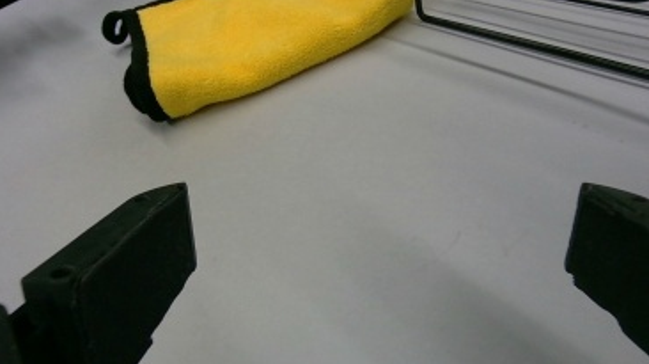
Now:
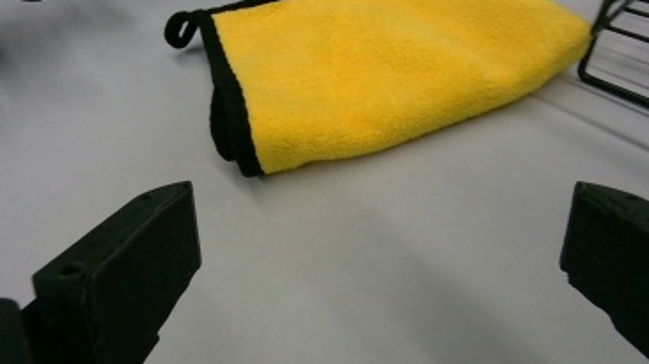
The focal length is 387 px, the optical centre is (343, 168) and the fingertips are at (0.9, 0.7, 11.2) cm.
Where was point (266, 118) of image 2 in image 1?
[162, 70]
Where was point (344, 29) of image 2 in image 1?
[236, 6]
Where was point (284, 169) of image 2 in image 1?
[185, 113]
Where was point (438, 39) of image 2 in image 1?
[304, 2]
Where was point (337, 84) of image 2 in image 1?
[226, 45]
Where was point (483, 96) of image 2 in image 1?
[333, 37]
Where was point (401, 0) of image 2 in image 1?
out of view
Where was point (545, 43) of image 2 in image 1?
out of view
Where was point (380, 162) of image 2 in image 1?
[260, 99]
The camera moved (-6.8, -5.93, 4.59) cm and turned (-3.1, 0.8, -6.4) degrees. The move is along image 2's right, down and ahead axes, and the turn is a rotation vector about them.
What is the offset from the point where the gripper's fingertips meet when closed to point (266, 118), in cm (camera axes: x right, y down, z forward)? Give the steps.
Same point in image 1: (162, 70)
Lens distortion: small
With the camera's turn undone = (162, 70) rotated by (3.1, -0.8, 6.4) degrees = (166, 26)
Shift in x = 166 - 266 = -100 px
Pixels from centre = 166 - 343 = -177 px
Depth = (focal length * move right - pixels from centre * move ahead) / shift = (387 * (-6.8) - (-177) * 4.59) / (-100) = (-2631.6 - (-812.43)) / (-100) = -1819.17 / (-100) = 18.2 cm
Right of the camera = (x - centre x) * depth / focal length = (266 - 343) * 18.2 / 387 = -3.6 cm
Down from the camera = (y - centre y) * depth / focal length = (118 - 168) * 18.2 / 387 = -2.4 cm
From the fingertips = (right, down, depth) - fingertips = (-3.6, -2.4, 18.2) - (0.9, 0.7, 11.2) = (-4.5, -3.1, 7.0) cm
Between the fingers? no
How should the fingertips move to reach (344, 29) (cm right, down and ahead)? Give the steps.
Same point in image 1: (236, 6)
Lens distortion: small
With the camera's turn undone = (236, 6) rotated by (3.1, -0.8, 6.4) degrees = (248, -32)
Shift in x = 248 - 344 = -96 px
Pixels from centre = 248 - 343 = -95 px
Depth = (focal length * move right - pixels from centre * move ahead) / shift = (387 * (-6.8) - (-95) * 4.59) / (-96) = (-2631.6 - (-436.05)) / (-96) = -2195.55 / (-96) = 22.9 cm
Right of the camera = (x - centre x) * depth / focal length = (344 - 343) * 22.9 / 387 = 0.1 cm
Down from the camera = (y - centre y) * depth / focal length = (29 - 168) * 22.9 / 387 = -8.2 cm
From the fingertips = (right, down, depth) - fingertips = (0.1, -8.2, 22.9) - (0.9, 0.7, 11.2) = (-0.8, -8.9, 11.7) cm
Between the fingers? no
